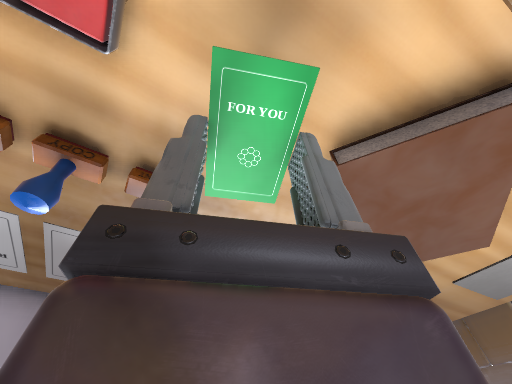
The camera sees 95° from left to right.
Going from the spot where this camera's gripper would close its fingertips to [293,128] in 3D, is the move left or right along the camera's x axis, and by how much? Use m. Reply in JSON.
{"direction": "right", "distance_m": 0.026}

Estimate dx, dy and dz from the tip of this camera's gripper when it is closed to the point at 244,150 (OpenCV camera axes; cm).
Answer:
(-0.4, 0.4, 0.2)

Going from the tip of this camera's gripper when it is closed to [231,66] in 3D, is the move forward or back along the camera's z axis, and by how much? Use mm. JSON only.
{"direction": "back", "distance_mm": 31}

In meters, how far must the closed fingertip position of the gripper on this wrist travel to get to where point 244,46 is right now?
0.073

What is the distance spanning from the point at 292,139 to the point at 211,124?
0.051 m

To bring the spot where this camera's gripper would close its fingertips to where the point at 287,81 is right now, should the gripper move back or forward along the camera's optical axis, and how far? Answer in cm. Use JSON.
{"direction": "back", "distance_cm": 2.6}

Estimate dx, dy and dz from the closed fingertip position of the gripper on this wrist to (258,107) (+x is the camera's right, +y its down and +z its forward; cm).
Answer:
(0.5, -1.7, -1.7)

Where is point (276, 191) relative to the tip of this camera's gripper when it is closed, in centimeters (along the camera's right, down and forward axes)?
(1.9, 3.0, 2.7)

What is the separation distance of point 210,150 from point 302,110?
6.2 cm

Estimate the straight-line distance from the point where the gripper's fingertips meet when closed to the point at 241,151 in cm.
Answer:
0.8

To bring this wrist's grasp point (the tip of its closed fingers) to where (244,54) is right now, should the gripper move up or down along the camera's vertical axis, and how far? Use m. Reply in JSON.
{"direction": "up", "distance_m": 0.037}

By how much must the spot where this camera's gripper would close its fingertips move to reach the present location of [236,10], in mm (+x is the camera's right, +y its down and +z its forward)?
(-9, -86, 1)

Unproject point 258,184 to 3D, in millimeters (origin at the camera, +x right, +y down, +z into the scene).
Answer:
(2, -6, 172)

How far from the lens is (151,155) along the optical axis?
223mm

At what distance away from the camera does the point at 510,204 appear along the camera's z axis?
0.280 meters

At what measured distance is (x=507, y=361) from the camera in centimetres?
51.3

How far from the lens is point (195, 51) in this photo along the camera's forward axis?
166mm

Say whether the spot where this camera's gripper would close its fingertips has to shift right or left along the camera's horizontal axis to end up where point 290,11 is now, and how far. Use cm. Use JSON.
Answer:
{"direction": "right", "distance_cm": 2.5}

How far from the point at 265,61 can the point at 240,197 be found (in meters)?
0.096

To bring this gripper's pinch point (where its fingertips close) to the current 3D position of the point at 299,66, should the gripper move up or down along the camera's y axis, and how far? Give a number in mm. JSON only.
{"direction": "up", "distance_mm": 33}
